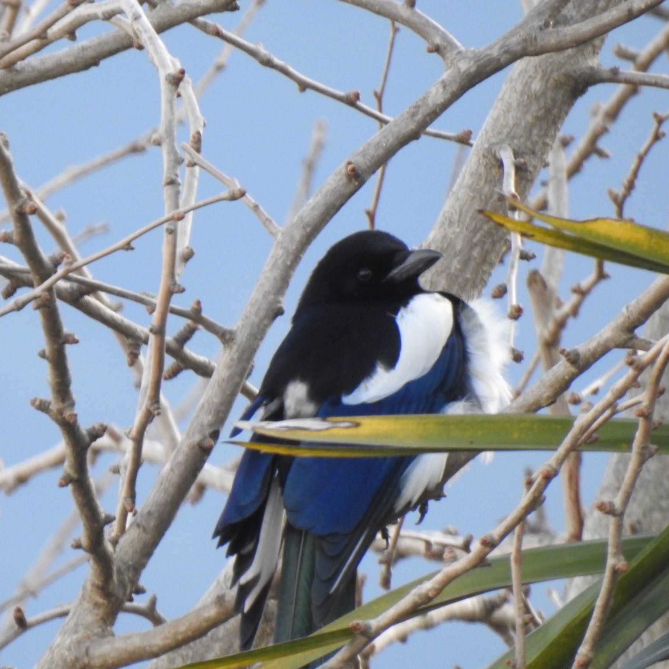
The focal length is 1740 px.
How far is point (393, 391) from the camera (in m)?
1.057
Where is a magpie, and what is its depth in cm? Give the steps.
Position in the image: (350, 376)
Endpoints: (246, 647), (428, 251)
Size in pixels = √((428 − 246)² + (647 − 251)²) = 436 px
Actual size ≈ 26.0 cm
Distance = focal length × actual size ÷ size in pixels = 1740 × 26.0 ÷ 436 = 103.8 cm
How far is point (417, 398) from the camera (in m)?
1.076
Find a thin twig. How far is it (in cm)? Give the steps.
Position in the image: (313, 83)
Endpoints: (190, 21), (471, 144)
Size in pixels = √((471 − 190)² + (144 − 21)²) = 307 px
Actual size ≈ 19.3 cm
Distance = focal length × actual size ÷ size in pixels = 1740 × 19.3 ÷ 307 = 109.4 cm
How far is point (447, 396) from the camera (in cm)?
111.0
